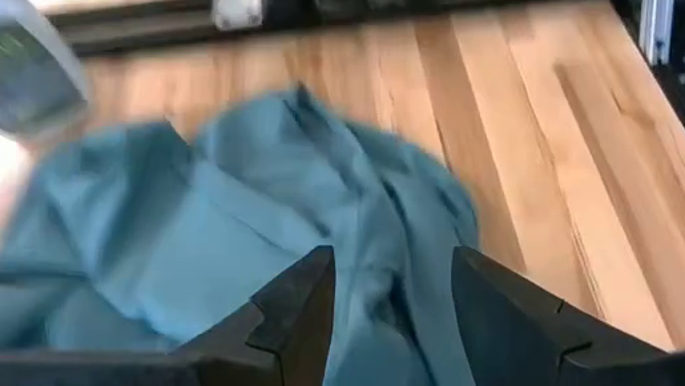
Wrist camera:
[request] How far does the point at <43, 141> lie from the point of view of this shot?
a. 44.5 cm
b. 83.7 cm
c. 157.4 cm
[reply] a
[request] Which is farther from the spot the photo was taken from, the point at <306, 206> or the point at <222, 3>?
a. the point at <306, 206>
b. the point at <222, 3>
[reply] b
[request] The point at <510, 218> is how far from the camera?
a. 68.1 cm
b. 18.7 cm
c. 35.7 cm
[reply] c
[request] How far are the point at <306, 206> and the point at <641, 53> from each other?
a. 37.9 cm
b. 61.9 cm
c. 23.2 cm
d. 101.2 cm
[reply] a
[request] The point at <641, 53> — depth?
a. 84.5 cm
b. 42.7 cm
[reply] b
